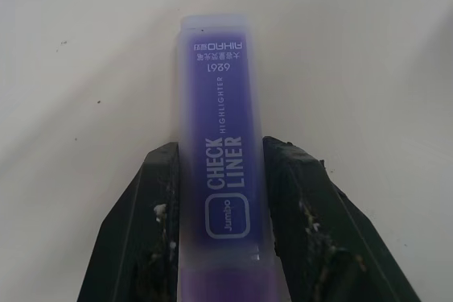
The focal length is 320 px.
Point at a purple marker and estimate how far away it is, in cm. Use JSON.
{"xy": [226, 258], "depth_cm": 8.0}
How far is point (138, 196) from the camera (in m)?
0.068
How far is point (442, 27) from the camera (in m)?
0.116
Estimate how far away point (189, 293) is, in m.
0.081
